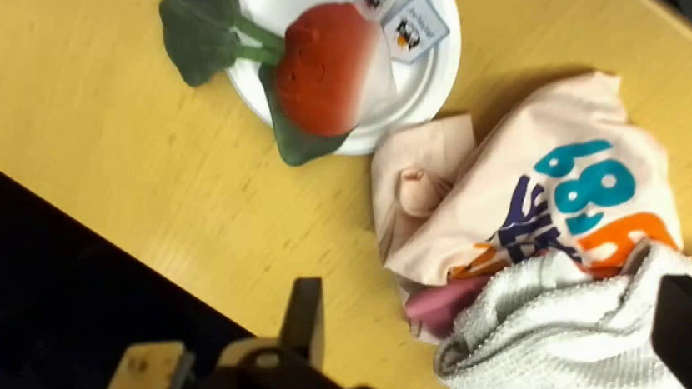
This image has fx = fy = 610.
<question>What's farther from the viewpoint: the spot at <0, 159> or the spot at <611, 302>?</question>
<answer>The spot at <0, 159>.</answer>
<question>Find a printed shirt and give the pixel.</question>
<answer><529, 185></answer>
